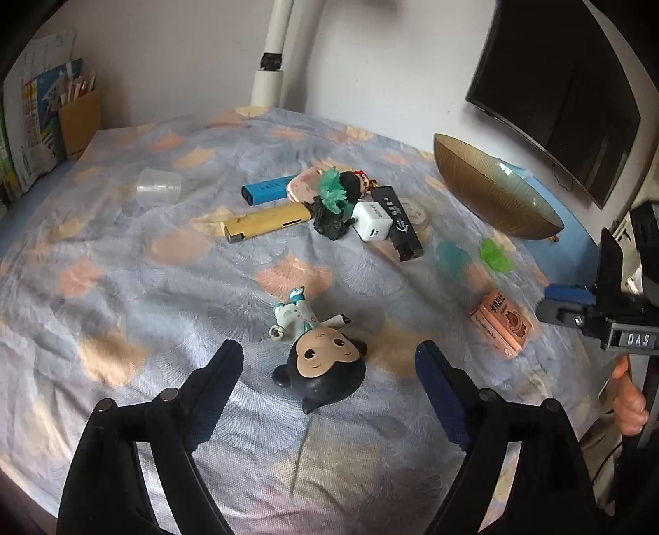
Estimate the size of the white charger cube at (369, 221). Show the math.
Physical size ≈ 3.3 cm
Edges: (355, 221), (392, 221)
Size in pixels = 392 - 355 = 37 px
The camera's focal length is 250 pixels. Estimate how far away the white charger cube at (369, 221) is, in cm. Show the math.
Distance = focal length × physical size / size in pixels = 250 × 3.3 / 37 = 22.3 cm
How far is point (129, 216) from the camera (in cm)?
18.7
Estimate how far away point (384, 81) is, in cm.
36.8
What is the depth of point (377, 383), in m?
0.14
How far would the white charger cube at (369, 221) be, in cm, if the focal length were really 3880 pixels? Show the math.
Distance = focal length × physical size / size in pixels = 3880 × 3.3 / 37 = 346.1 cm
